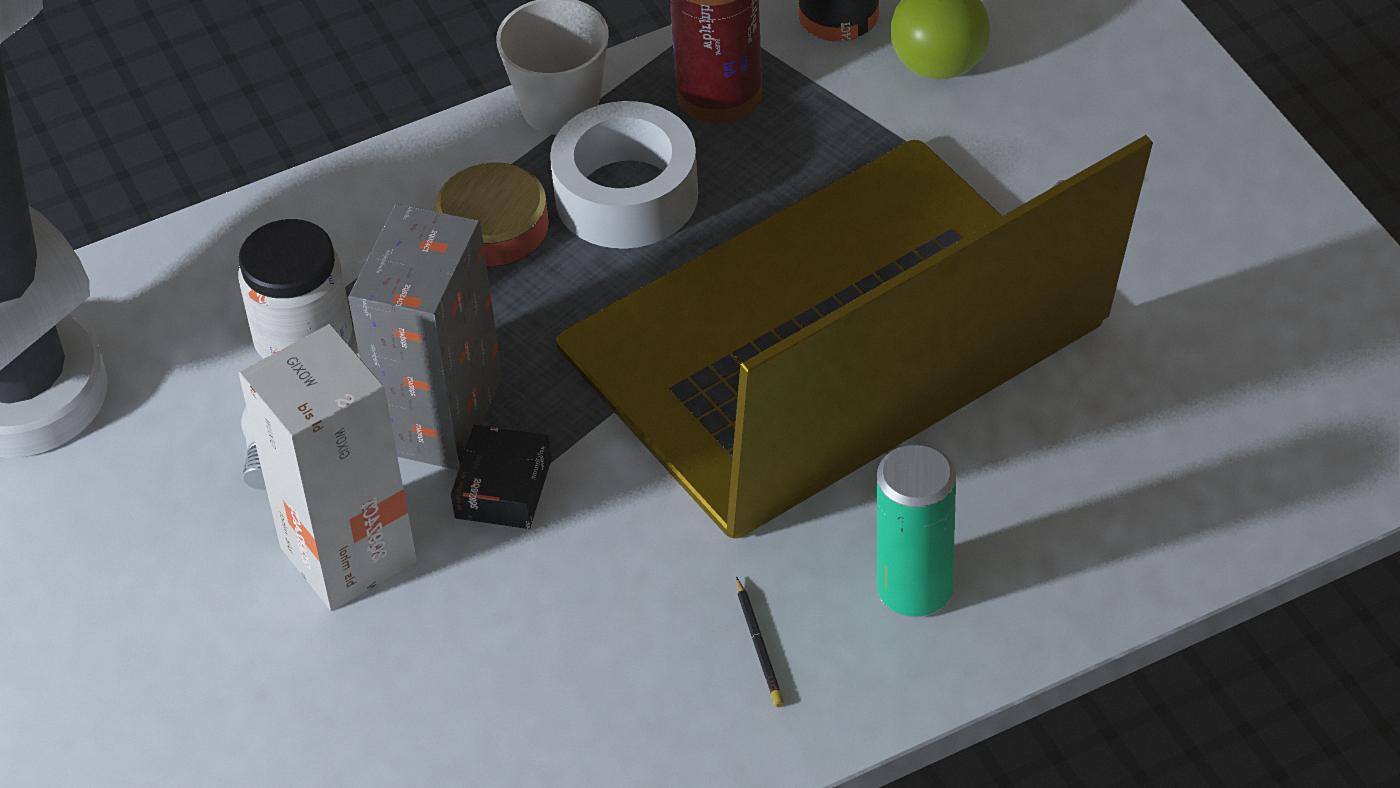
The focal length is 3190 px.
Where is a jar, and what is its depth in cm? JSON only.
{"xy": [291, 284], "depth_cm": 232.0}
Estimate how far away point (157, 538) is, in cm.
229.7
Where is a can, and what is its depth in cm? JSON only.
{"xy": [499, 208], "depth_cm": 244.3}
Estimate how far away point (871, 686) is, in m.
2.187
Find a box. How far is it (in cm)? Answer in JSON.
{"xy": [501, 476], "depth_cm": 228.1}
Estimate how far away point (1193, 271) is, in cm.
241.8
